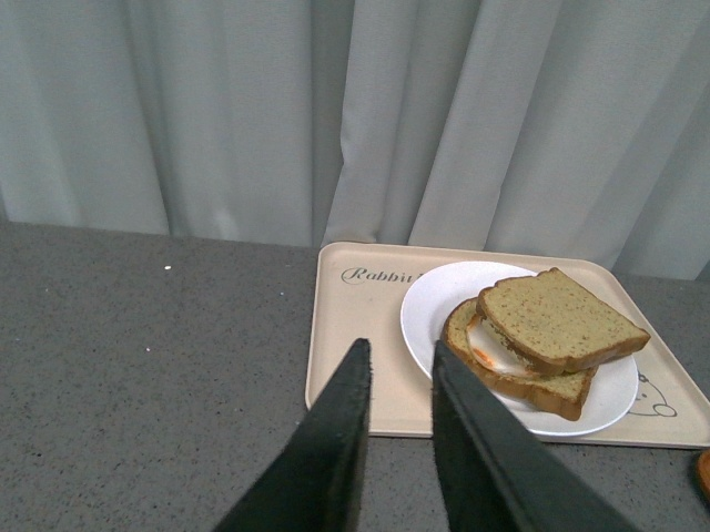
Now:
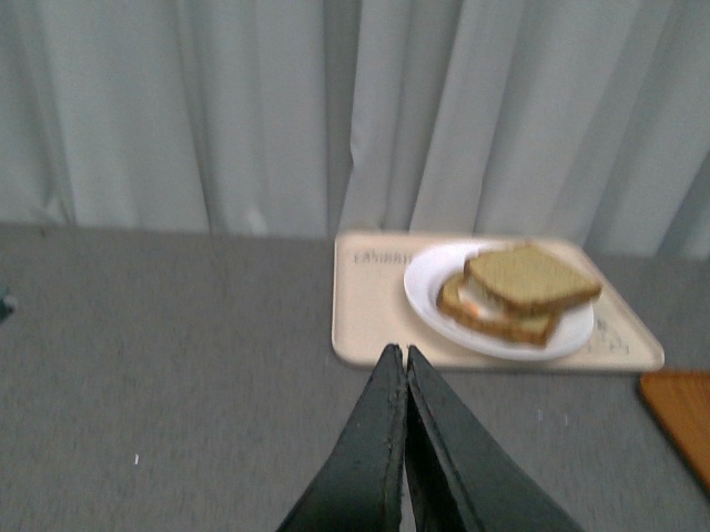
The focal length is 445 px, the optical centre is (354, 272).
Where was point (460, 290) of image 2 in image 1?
[471, 331]
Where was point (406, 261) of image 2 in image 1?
[404, 282]
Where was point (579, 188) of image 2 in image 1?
[614, 204]
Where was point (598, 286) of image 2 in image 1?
[644, 334]
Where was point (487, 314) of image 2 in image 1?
[505, 367]
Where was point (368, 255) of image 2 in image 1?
[358, 274]
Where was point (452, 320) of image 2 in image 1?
hidden
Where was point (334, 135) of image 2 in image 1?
[323, 125]
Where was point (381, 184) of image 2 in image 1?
[377, 188]
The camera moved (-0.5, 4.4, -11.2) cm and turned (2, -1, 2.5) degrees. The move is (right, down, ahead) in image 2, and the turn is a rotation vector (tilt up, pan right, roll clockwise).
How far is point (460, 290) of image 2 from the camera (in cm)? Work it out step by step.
Same point in image 1: (471, 331)
Lens distortion: small
Without the rotation = (471, 331) rotated by (-2, 1, -2.5) degrees = (483, 342)
Parallax in y = 342 - 290 = 52 px
Pixels from centre = 342 - 272 = 70 px
Depth = (focal length * move down - pixels from centre * move ahead) / parallax = (445 * 4.4 - 70 * (-11.2)) / 52 = (1958 - (-784)) / 52 = 2742 / 52 = 52.7 cm
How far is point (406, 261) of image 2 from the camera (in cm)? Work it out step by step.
Same point in image 1: (404, 282)
Lens distortion: small
Without the rotation = (404, 282) rotated by (-2, 1, -2.5) degrees = (413, 295)
Parallax in y = 295 - 261 = 34 px
Pixels from centre = 295 - 272 = 23 px
Depth = (focal length * move down - pixels from centre * move ahead) / parallax = (445 * 4.4 - 23 * (-11.2)) / 34 = (1958 - (-257.6)) / 34 = 2215.6 / 34 = 65.2 cm
